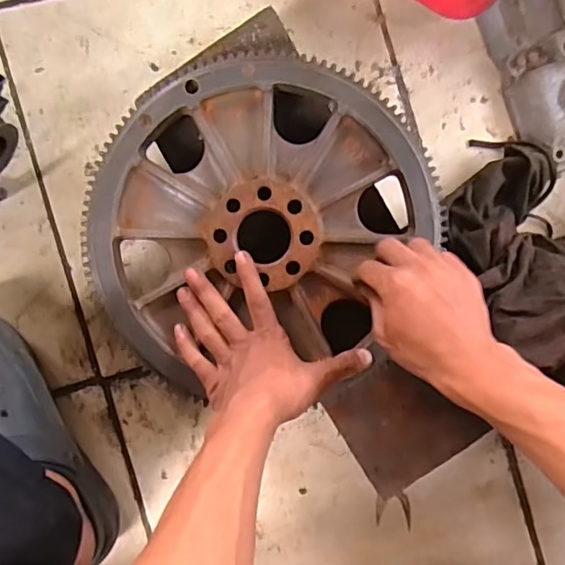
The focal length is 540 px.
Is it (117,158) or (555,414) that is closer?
(555,414)

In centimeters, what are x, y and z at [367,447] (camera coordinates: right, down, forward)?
(8.4, 16.3, 53.8)

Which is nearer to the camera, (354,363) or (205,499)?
(205,499)

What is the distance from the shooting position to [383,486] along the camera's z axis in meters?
0.544

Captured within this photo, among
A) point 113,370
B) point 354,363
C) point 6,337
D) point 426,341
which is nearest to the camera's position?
point 426,341

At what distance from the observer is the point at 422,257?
16.52 inches

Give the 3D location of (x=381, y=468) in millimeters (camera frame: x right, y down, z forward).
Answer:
(98, 185, 541)

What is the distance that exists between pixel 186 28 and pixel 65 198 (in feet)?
0.736

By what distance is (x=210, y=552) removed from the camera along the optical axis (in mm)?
281

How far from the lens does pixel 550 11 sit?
1.857 feet

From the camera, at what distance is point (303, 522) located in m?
0.589

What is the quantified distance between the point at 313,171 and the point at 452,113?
0.234 m

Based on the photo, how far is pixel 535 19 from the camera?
59.4 cm

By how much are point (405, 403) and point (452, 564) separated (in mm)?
220

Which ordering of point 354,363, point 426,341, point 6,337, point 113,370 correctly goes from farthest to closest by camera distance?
point 113,370 → point 6,337 → point 354,363 → point 426,341

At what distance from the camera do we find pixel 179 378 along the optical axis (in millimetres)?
496

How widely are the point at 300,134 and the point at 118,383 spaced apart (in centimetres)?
31.7

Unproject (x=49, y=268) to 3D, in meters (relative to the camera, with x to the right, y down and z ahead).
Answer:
(-0.242, -0.015, 0.565)

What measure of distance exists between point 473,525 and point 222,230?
436 mm

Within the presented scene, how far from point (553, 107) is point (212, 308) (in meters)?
0.440

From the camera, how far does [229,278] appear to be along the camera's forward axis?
48.7 centimetres

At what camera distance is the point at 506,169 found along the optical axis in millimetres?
585

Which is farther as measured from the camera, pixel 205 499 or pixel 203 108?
pixel 203 108
